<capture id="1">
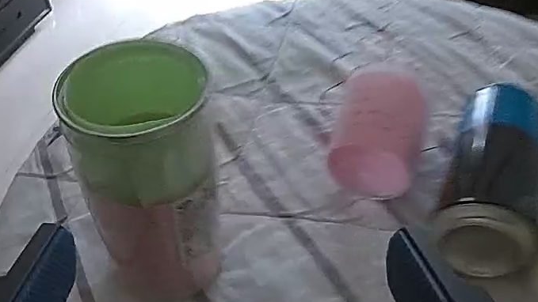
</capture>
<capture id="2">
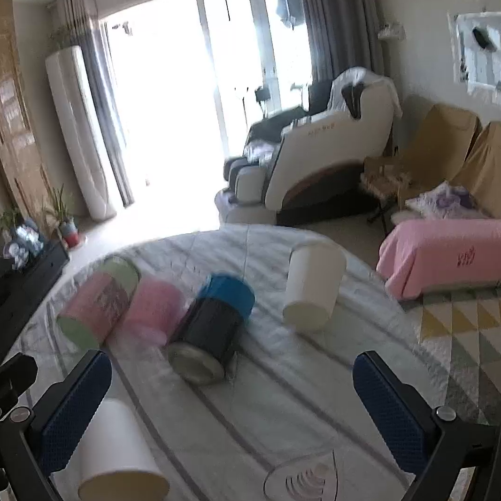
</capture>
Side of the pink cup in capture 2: left.
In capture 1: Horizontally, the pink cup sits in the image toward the right.
